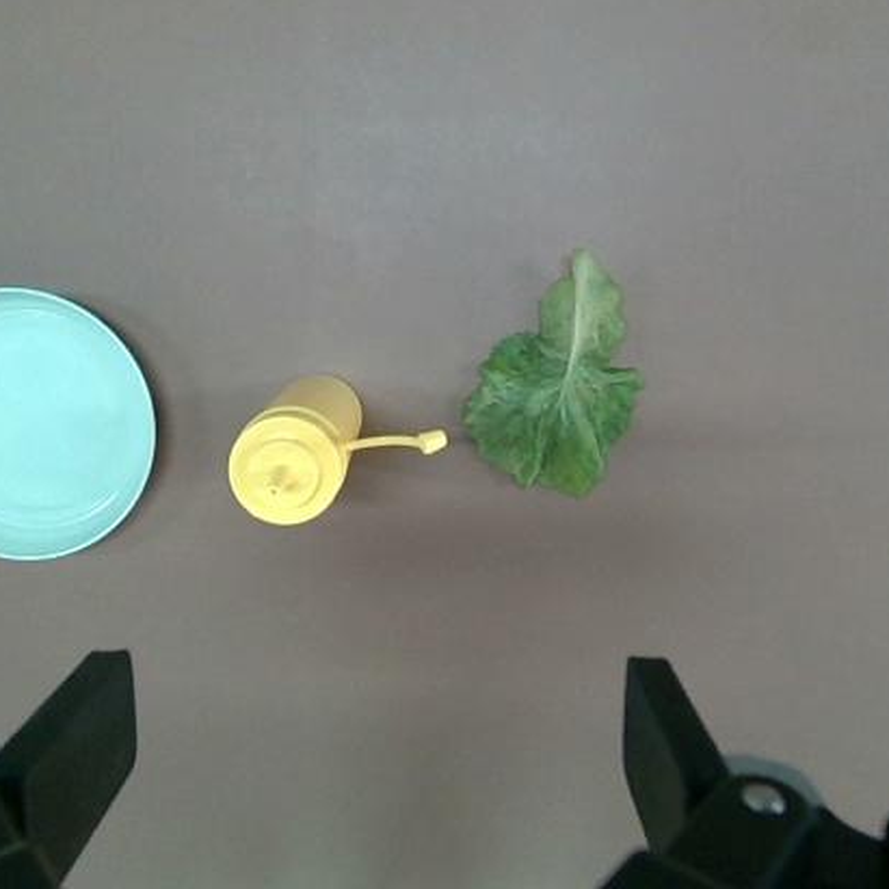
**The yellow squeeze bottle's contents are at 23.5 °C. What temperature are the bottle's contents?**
23.5 °C

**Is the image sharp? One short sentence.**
The image is slightly soft and grainy, but the objects are clear.

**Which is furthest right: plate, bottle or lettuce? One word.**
Lettuce

**Tell me the sideways distance I'd have to cover to line up with the leaf near <554, 394>. Give it in centimeters.**
right: 9.5 cm

**What is the forward (approach-axis) distance from the jaw tips to the leaf near <554, 394>? Give it in centimeters.**
around 43.1 cm

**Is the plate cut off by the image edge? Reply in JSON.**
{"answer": "yes"}

